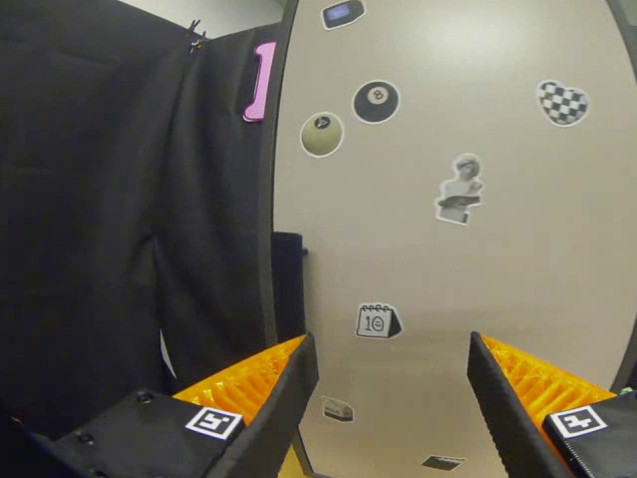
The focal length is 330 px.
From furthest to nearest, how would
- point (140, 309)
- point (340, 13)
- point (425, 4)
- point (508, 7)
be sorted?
1. point (140, 309)
2. point (340, 13)
3. point (425, 4)
4. point (508, 7)

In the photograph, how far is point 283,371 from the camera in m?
0.122

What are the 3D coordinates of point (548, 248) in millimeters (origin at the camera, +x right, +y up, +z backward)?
(187, -14, -212)

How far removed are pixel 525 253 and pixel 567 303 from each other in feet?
0.225

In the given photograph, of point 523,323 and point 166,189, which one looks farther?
point 166,189

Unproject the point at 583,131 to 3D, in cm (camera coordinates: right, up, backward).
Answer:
(21.8, 10.0, -18.3)

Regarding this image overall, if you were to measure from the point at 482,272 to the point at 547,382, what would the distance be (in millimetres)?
170

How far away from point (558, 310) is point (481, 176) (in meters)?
0.154

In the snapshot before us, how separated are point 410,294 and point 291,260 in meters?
0.110

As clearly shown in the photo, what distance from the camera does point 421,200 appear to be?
0.256 meters

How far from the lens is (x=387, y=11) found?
0.246 meters

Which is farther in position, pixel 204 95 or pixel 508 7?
pixel 204 95

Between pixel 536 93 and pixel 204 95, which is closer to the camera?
pixel 536 93

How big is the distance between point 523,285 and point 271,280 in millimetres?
223

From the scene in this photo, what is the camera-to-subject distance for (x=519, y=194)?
218mm

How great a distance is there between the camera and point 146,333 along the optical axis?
0.994 meters

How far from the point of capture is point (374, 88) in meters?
0.263

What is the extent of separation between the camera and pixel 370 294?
0.288 meters

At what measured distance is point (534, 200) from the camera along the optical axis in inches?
8.37

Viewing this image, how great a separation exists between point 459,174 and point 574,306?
0.566 ft

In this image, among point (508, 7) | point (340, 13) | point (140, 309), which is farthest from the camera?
point (140, 309)

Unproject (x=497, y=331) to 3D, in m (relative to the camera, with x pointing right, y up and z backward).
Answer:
(0.153, -0.099, -0.240)

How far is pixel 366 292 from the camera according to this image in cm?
28.9
